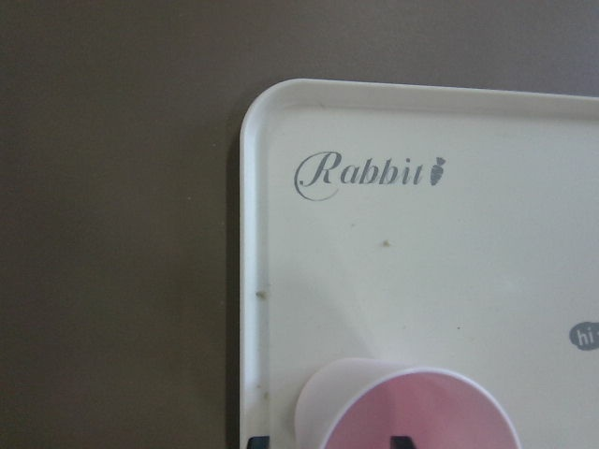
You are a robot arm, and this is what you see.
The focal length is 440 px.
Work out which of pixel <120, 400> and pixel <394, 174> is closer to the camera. Pixel <120, 400>.
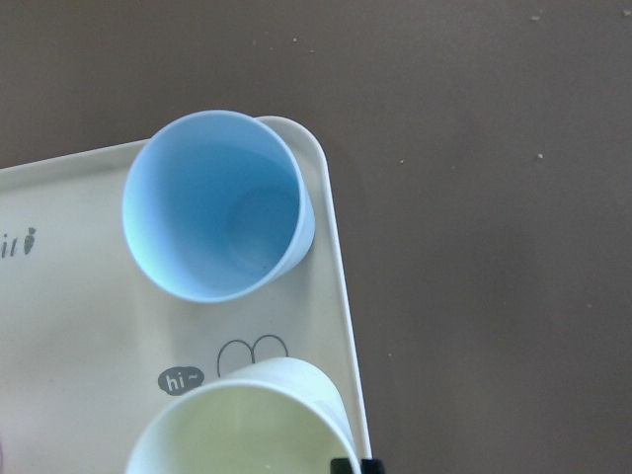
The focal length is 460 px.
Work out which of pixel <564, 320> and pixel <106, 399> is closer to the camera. Pixel <564, 320>.
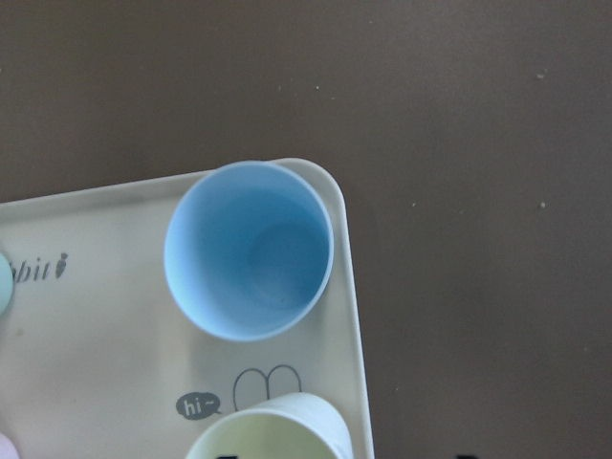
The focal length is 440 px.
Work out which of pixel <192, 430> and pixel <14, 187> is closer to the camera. Pixel <192, 430>.
